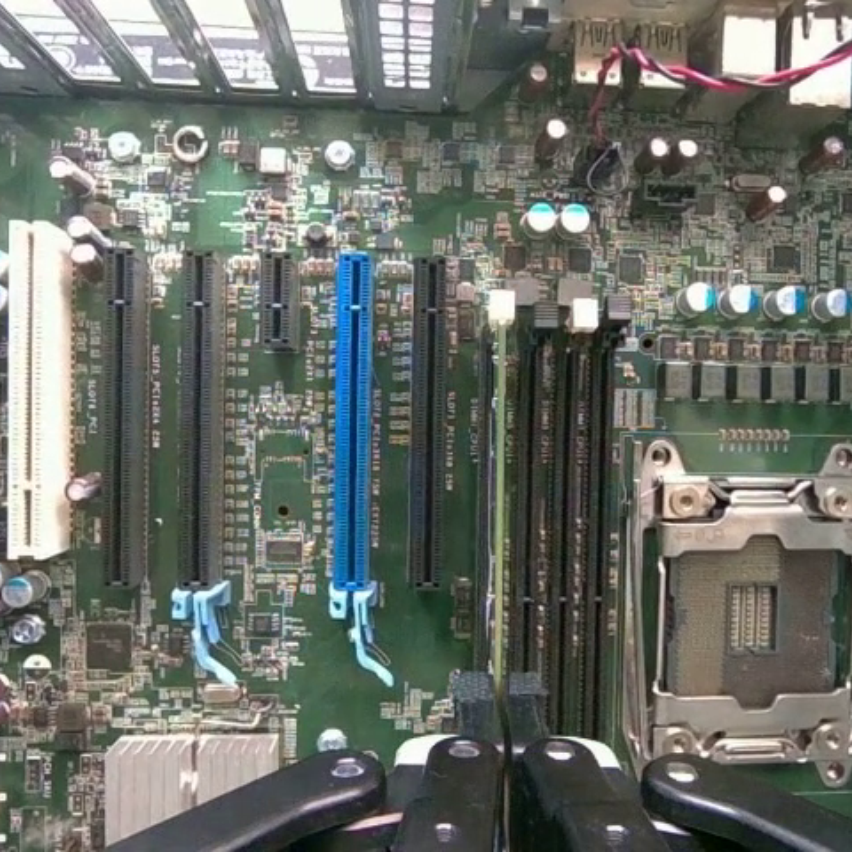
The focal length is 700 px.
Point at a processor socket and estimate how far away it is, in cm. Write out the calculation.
Pixel: (748, 615)
Edge pixels: (755, 762), (760, 476)
Size in the image = sqrt((760 - 755)^2 + (762 - 476)^2) = 286 px
Real size: about 8.4 cm
Distance from the camera = focal length * real size / size in the image = 700 * 8.4 / 286 = 20.6 cm
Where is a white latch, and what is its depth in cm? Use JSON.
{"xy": [501, 306], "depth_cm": 18.2}
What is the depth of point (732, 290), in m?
0.199
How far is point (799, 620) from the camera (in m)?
0.206
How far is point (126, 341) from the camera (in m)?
0.186
